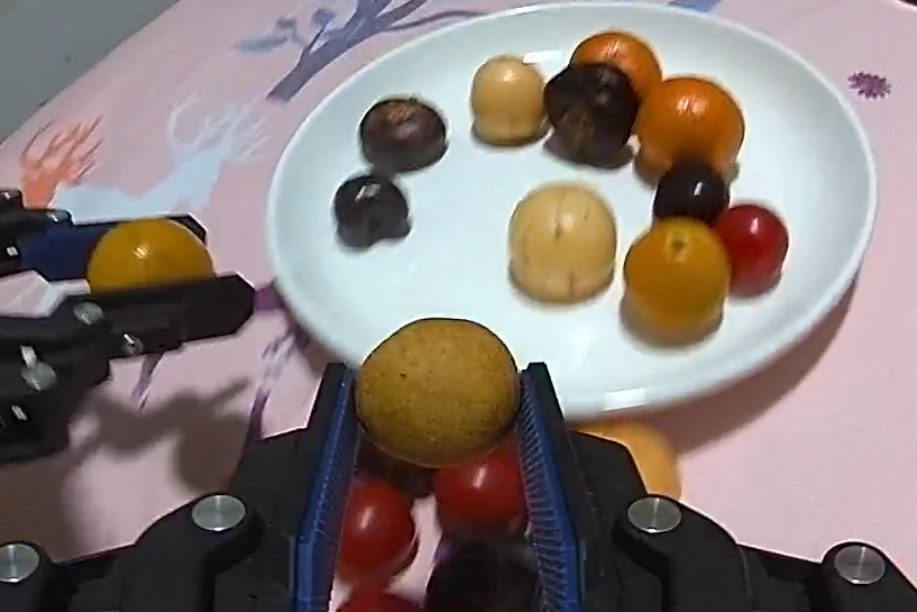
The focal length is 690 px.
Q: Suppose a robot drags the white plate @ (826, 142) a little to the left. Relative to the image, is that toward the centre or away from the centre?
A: toward the centre
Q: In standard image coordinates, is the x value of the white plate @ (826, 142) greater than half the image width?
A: yes
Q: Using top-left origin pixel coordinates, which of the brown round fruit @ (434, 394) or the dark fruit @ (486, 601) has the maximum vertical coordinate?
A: the dark fruit
